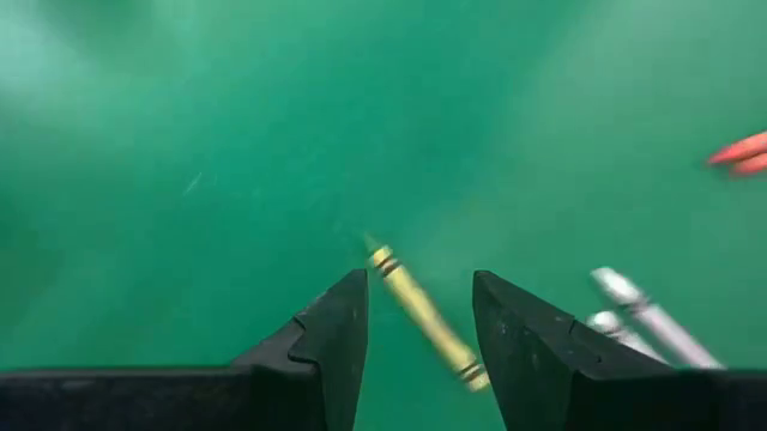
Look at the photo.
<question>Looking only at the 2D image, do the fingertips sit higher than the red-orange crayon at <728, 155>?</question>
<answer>no</answer>
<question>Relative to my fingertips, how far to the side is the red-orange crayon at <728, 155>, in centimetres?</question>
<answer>17.8 centimetres to the right</answer>
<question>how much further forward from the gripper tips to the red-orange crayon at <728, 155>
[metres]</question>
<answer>0.116 metres</answer>
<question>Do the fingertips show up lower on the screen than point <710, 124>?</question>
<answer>yes</answer>
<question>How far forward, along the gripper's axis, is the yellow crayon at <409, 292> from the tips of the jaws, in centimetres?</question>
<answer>6.4 centimetres</answer>
